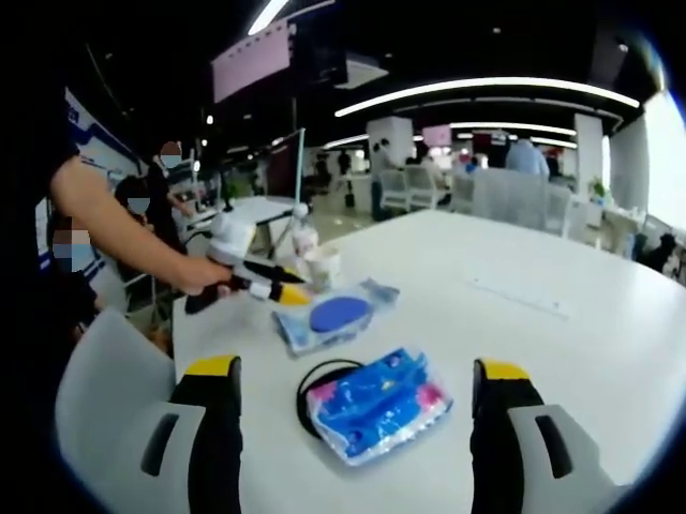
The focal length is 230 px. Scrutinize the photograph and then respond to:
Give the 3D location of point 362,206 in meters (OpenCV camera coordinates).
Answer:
(0.188, -1.117, 4.572)

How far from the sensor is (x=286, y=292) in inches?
13.84

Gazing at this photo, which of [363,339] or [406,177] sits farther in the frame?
[406,177]

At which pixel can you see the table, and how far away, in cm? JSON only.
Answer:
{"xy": [535, 320], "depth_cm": 29.9}

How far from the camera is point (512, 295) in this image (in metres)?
0.381

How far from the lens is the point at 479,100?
353.7 cm

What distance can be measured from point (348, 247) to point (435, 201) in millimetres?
2109

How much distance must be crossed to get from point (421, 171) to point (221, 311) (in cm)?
259.1

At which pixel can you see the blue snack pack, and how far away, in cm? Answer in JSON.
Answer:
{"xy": [382, 405], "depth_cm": 18.9}

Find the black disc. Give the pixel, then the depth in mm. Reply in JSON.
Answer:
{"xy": [301, 408], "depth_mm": 223}

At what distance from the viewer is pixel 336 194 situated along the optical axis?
4877 millimetres

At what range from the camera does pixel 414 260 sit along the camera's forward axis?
578 mm

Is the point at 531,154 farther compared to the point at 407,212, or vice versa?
the point at 407,212

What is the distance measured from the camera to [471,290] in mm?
421

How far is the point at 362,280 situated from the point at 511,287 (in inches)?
13.36

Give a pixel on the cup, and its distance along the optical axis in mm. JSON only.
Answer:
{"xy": [321, 267], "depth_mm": 441}

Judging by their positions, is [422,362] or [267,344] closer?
[422,362]

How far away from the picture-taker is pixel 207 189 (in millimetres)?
3715

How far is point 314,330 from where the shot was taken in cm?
35.7

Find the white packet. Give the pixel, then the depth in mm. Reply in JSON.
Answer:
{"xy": [327, 316], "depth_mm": 384}

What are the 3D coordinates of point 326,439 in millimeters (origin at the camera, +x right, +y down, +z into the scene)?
(-25, 163, 158)

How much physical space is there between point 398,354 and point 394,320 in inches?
4.43
